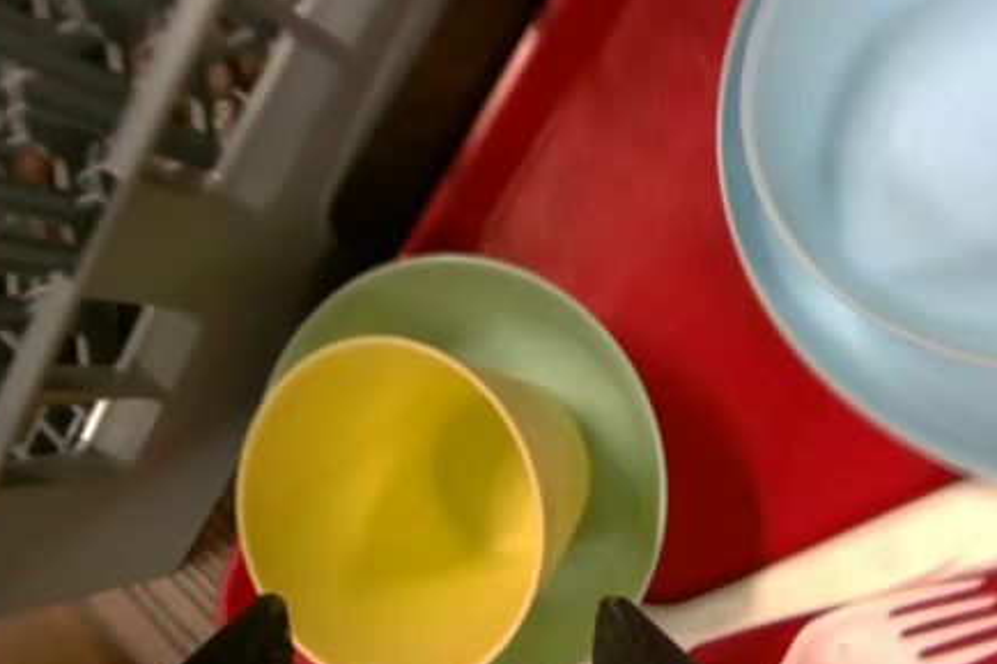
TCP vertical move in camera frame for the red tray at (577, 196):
up
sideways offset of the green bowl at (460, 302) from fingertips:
5 mm right
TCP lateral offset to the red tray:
41 mm right
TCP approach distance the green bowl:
131 mm
